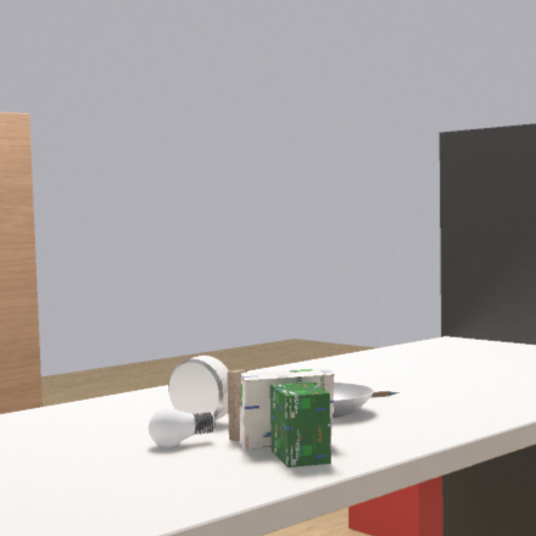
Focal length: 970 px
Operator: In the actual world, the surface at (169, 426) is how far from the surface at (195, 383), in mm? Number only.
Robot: 132
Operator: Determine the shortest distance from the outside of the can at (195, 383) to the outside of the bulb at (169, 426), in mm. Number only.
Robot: 58
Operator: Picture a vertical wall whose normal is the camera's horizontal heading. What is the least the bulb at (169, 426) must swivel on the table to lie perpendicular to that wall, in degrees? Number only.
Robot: 66
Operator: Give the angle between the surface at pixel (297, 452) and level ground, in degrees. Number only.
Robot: 90
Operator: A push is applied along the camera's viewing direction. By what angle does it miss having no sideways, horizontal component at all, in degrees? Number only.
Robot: 87
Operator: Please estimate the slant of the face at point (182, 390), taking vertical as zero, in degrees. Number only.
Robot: 0
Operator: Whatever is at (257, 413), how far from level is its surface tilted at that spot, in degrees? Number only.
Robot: 78
